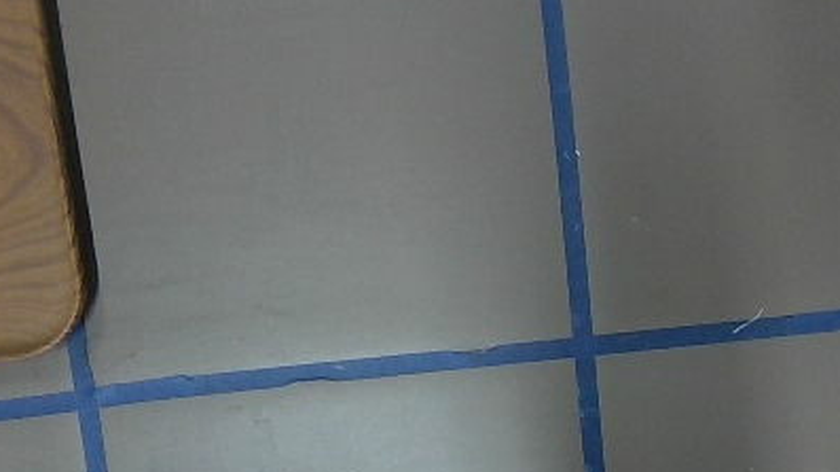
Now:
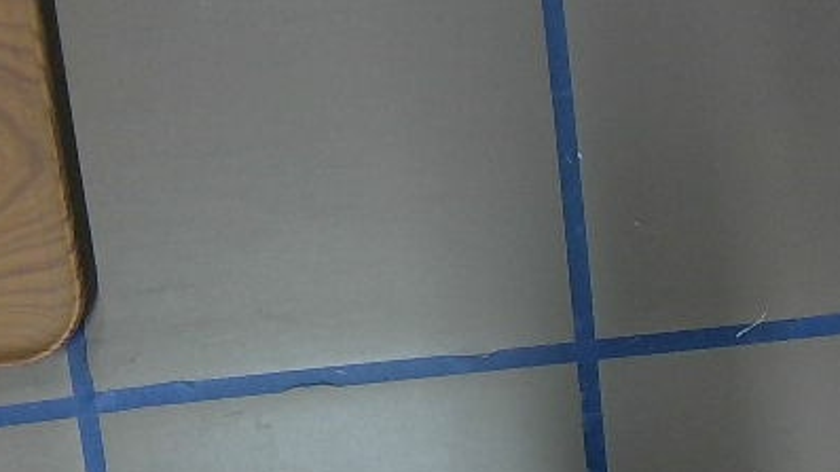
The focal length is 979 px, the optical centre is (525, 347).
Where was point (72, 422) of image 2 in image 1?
[73, 416]
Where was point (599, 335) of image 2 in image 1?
[597, 331]
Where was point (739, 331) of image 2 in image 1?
[736, 327]
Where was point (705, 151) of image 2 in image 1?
[702, 148]
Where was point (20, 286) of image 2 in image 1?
[20, 281]
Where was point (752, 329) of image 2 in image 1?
[749, 325]
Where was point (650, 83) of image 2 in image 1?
[648, 80]
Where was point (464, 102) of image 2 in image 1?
[462, 99]
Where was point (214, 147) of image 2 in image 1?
[214, 143]
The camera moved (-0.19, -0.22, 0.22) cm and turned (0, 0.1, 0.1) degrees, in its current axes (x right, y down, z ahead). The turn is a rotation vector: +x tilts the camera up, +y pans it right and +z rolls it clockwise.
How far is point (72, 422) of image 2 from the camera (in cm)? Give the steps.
Match in image 1: (73, 416)
Lens distortion: small
Without the rotation = (73, 416) rotated by (0, -0.1, -0.1) degrees = (71, 417)
Disparity in y = 417 − 422 = -5 px, too small to triangulate
Estimated depth ≈ 47.1 cm
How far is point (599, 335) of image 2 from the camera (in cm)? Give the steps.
Match in image 1: (597, 331)
Lens distortion: small
Without the rotation = (597, 331) rotated by (0, -0.1, -0.1) degrees = (595, 331)
Disparity in x = 595 − 599 = -4 px, too small to triangulate
Estimated depth ≈ 47.1 cm
